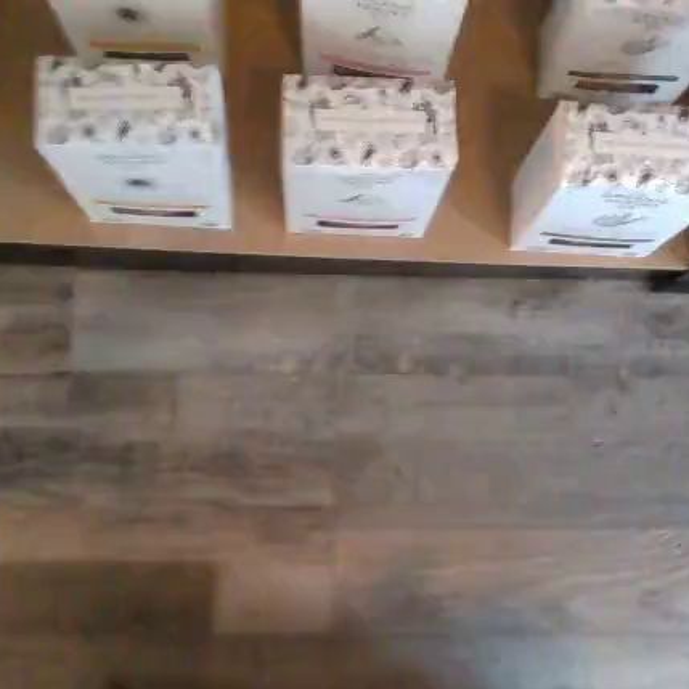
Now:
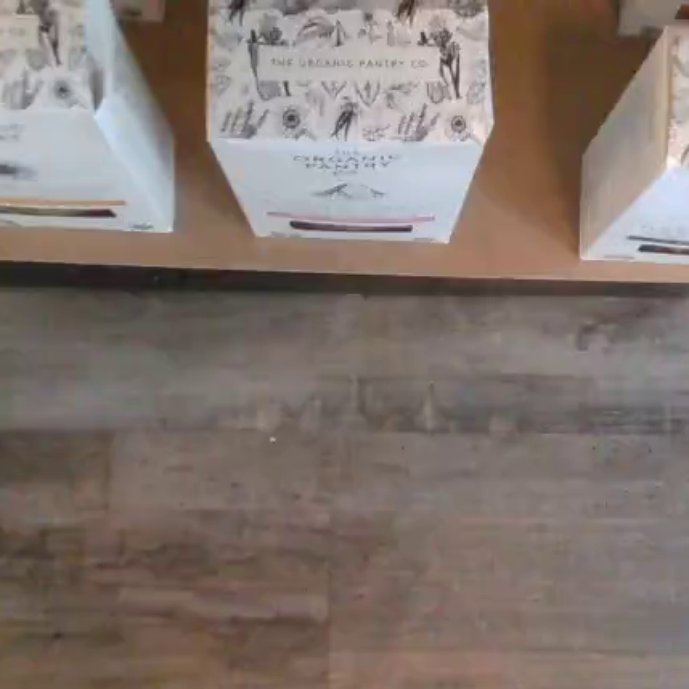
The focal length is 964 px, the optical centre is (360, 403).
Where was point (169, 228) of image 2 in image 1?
[228, 226]
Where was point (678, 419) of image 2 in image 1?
[579, 366]
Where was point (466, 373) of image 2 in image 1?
[431, 333]
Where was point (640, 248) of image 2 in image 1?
[549, 241]
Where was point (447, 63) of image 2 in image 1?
[430, 121]
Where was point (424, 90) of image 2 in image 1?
[416, 137]
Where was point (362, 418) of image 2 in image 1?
[357, 364]
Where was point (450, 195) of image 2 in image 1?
[427, 203]
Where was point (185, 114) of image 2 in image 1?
[238, 147]
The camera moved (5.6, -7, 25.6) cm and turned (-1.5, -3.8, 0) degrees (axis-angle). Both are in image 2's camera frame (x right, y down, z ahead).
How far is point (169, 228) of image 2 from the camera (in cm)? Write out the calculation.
Same point in image 1: (228, 226)
Lens distortion: small
Without the rotation = (228, 226) rotated by (1.5, 3.8, 0) degrees = (292, 201)
Disparity in x = 292 - 169 = 123 px
Pixels from centre = 292 - 360 = -68 px
Depth = (focal length * move right - pixels from centre * move ahead) / disparity = (964 * 5.6 - (-68) * 25.6) / 123 = (5398.4 - (-1740.8)) / 123 = 7139.2 / 123 = 58.0 cm
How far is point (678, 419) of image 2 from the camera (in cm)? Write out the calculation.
Same point in image 1: (579, 366)
Lens distortion: small
Without the rotation = (579, 366) rotated by (1.5, 3.8, 0) degrees = (648, 340)
Disparity in y = 340 - 419 = -79 px
Pixels from centre = 340 - 403 = -63 px
Depth = (focal length * move down - pixels from centre * move ahead) / disparity = (964 * (-7) - (-63) * 25.6) / (-79) = (-6748 - (-1612.8)) / (-79) = -5135.2 / (-79) = 65.0 cm
